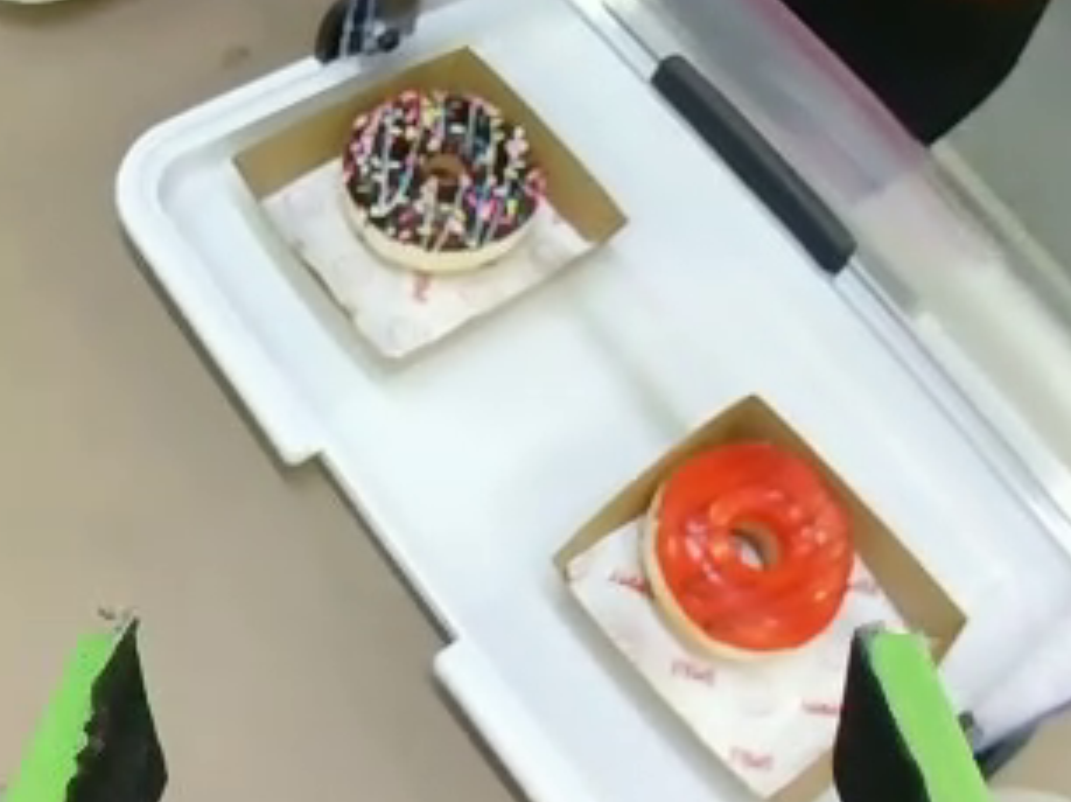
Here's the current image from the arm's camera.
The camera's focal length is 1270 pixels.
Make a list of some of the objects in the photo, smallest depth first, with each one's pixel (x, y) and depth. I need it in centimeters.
- red frosted donut: [747, 548]; 52.1 cm
- chocolate sprinkle donut: [442, 173]; 58.5 cm
- brown cardboard food tray: [316, 138]; 60.2 cm

